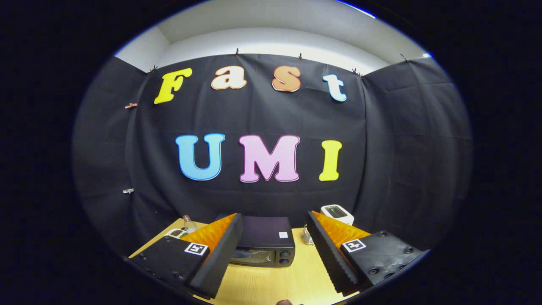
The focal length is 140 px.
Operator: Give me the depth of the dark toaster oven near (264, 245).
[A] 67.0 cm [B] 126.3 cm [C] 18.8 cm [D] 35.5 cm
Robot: D
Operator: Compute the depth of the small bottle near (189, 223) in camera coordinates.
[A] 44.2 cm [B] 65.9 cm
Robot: A
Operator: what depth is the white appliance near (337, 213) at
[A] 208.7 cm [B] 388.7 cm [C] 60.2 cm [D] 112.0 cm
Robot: C
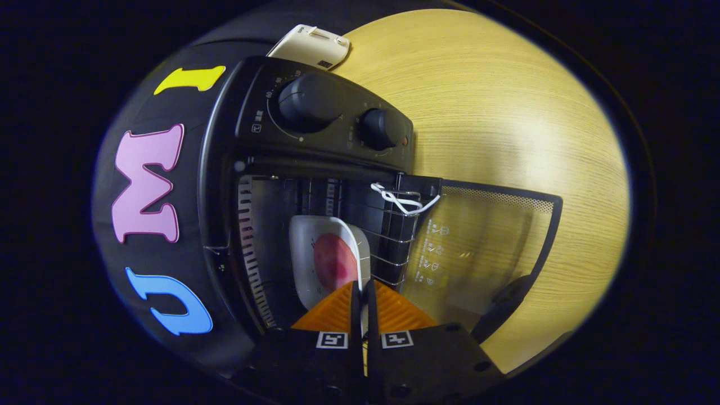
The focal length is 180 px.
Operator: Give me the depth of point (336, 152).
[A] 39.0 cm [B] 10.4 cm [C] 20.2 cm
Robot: B
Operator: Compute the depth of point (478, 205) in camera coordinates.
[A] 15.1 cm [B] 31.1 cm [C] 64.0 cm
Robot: A
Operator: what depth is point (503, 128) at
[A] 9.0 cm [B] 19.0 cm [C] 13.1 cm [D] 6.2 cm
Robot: C
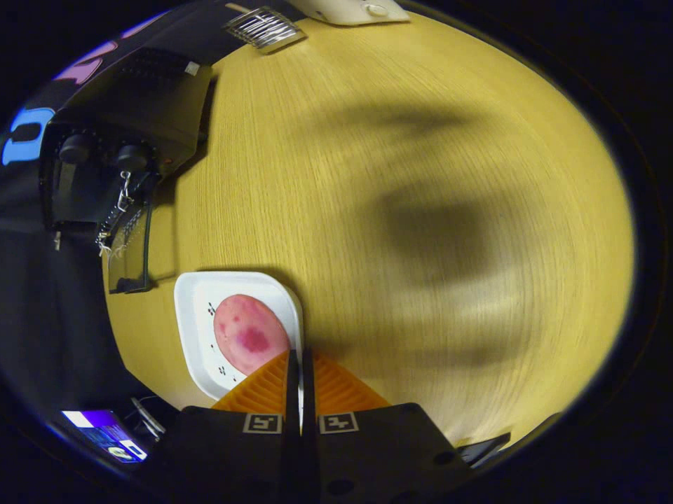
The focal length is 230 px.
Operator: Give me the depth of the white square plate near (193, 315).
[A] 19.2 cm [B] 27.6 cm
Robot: A
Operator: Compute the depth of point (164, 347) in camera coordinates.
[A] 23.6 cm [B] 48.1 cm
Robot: A
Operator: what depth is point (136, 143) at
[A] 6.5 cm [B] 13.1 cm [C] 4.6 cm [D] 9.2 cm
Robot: B
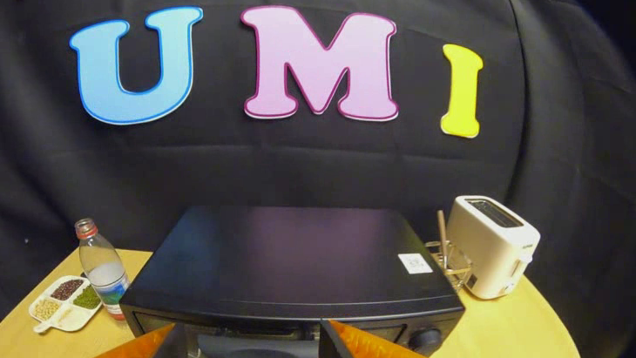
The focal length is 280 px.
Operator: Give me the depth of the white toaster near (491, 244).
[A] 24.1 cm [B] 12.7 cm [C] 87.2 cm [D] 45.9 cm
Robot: D
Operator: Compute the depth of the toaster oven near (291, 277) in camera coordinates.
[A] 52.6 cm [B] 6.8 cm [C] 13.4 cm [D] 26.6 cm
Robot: D
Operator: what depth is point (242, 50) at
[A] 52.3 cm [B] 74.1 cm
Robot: A
